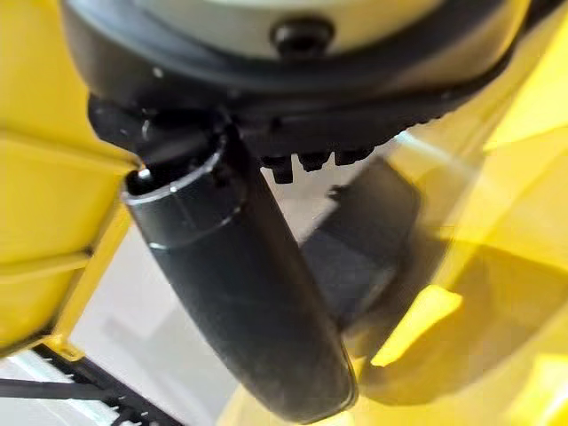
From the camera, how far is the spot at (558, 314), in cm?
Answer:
8.6 centimeters
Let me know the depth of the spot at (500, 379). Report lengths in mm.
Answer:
90 millimeters
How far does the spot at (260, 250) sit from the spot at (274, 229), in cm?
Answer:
0.7 centimeters
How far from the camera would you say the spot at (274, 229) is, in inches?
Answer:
2.7 inches
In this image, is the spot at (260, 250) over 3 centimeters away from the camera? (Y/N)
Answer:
Y
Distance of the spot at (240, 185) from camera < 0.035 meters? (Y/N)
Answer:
N
